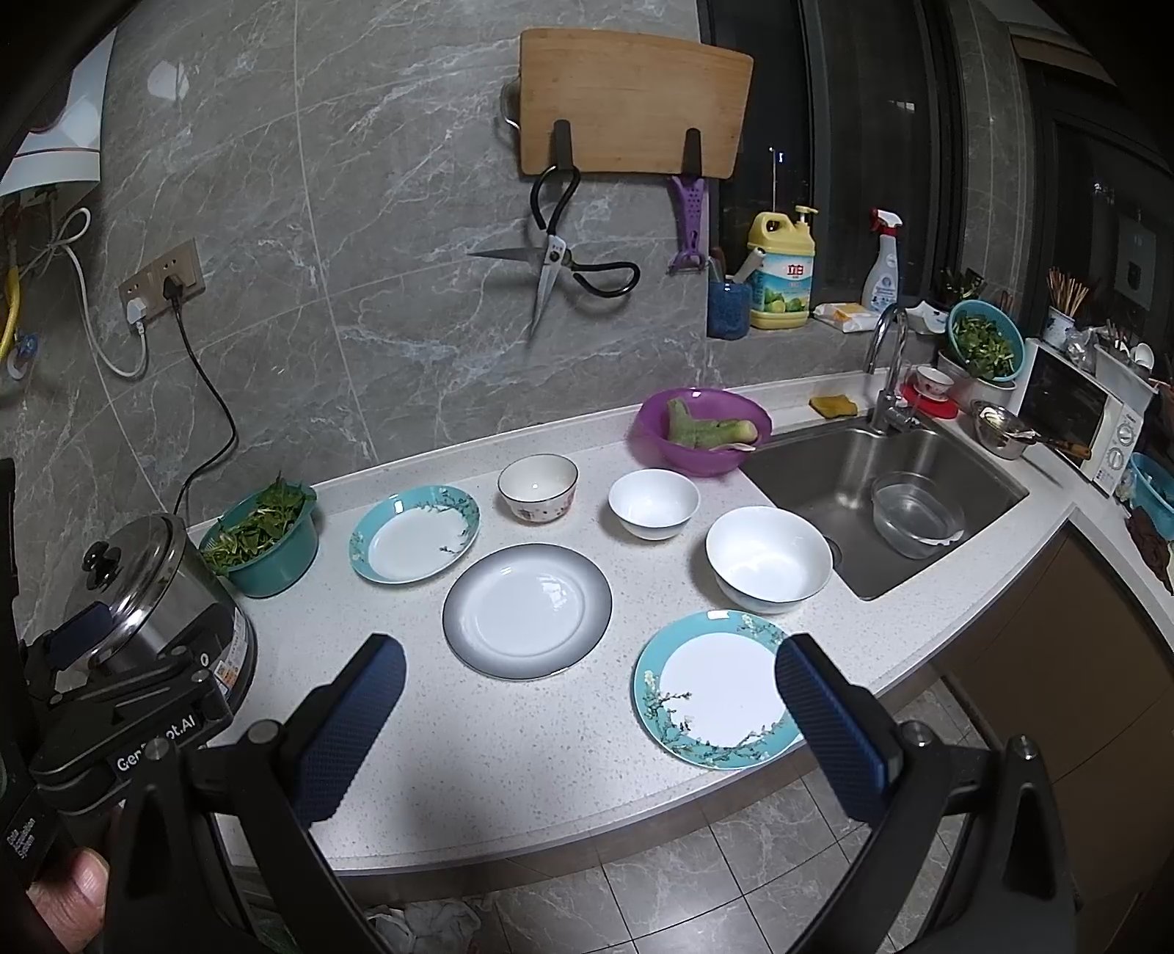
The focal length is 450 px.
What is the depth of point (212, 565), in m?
0.505
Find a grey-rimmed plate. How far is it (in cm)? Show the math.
Position in the image: (527, 610)
Opposite edges: (445, 636), (610, 587)
Size in pixels = √((610 − 445)² + (636 − 587)²) = 172 px
True size ≈ 21.2 cm
Distance from the camera = focal length × true size ÷ size in pixels = 450 × 21.2 ÷ 172 = 55.5 cm
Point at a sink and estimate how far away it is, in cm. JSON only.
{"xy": [814, 480], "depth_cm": 83.3}
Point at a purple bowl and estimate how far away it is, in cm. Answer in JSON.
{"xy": [700, 460], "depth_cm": 70.5}
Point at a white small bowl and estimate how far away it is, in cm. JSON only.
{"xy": [652, 503], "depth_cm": 69.4}
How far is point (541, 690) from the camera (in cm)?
45.2
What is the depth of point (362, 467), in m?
0.688
